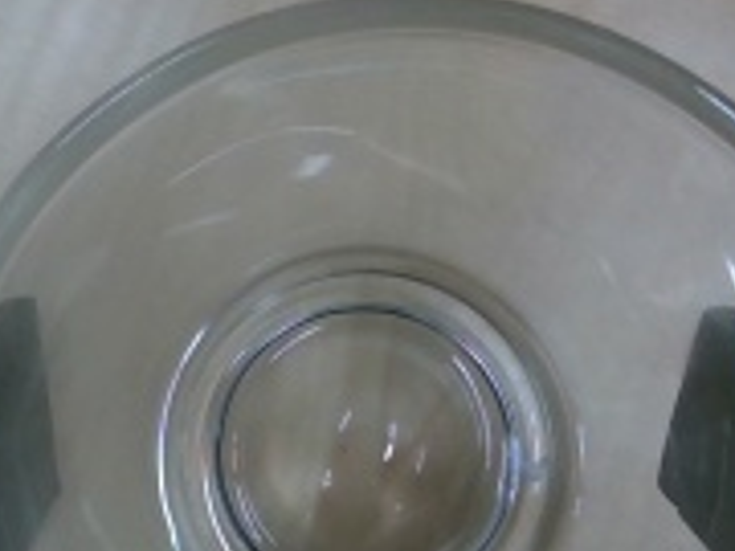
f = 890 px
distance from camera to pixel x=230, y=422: 13.3 centimetres.
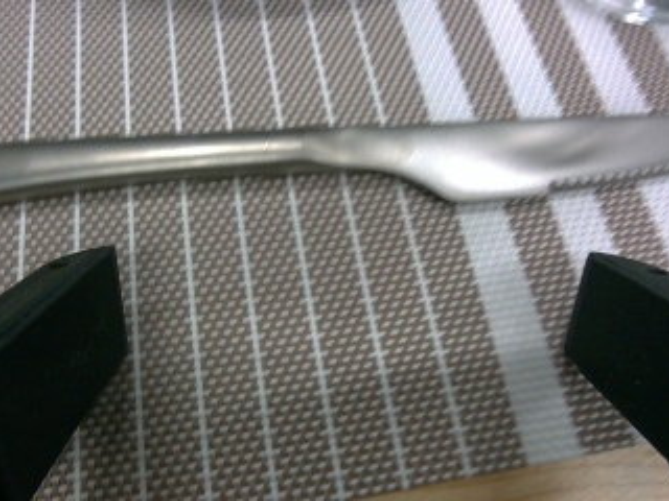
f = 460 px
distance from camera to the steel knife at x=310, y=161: 10.8 centimetres.
